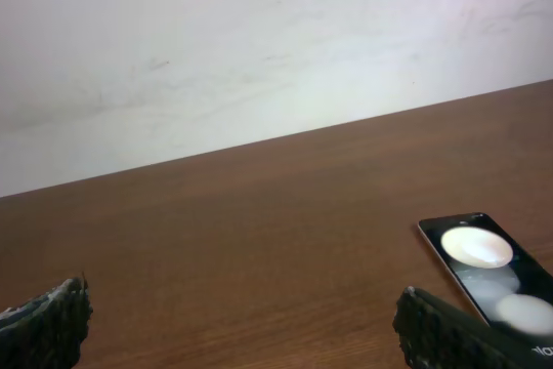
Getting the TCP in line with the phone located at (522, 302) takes two hundred thirteen millimetres right and one hundred twenty-three millimetres down.
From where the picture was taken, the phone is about two hundred fifty-six millimetres away.
